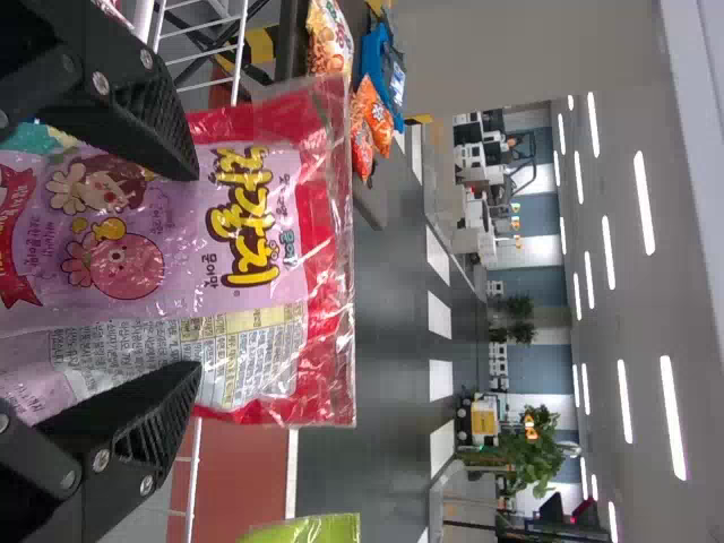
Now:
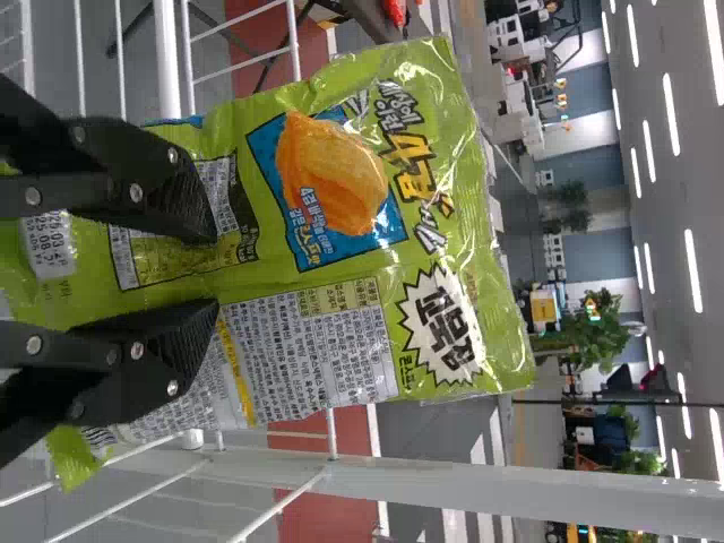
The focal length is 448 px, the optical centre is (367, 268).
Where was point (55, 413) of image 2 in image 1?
on the gripper
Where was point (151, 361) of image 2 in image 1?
out of view
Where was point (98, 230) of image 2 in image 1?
out of view
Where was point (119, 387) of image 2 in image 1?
on the gripper
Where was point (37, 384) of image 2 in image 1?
on the gripper
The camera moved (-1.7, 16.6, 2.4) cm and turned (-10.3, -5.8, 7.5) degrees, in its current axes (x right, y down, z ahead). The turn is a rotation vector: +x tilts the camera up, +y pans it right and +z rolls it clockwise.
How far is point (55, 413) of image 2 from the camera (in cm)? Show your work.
In image 1: it moves with the camera, so can't triangulate
Depth by eye: about 10.4 cm
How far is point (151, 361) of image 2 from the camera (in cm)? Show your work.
In image 1: out of view, so can't triangulate
Depth by eye: about 12.3 cm
